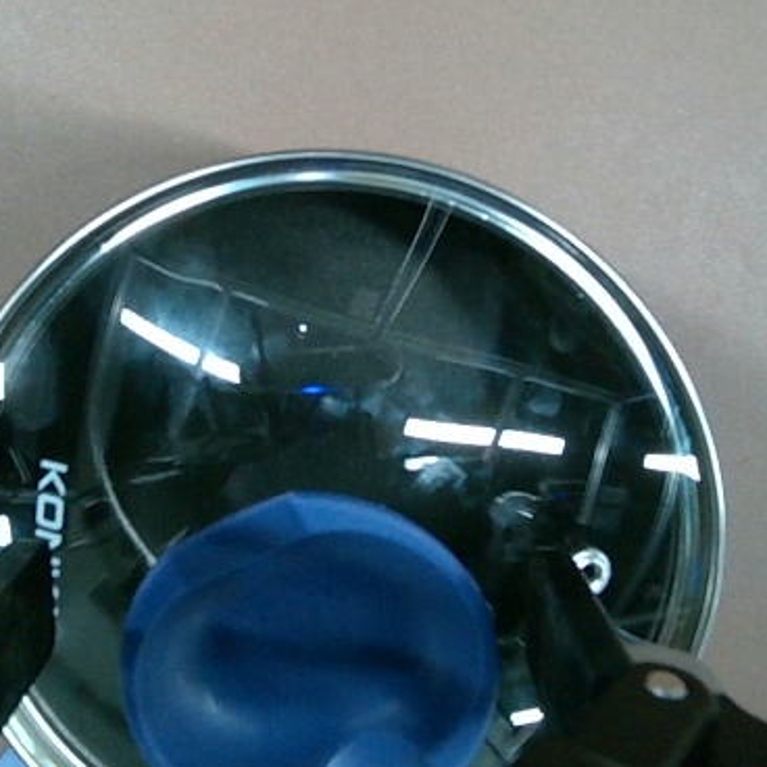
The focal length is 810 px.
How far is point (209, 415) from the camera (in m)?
0.182
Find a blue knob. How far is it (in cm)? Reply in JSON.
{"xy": [305, 665], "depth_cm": 13.4}
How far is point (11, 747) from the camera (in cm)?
19.2
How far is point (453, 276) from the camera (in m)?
0.180
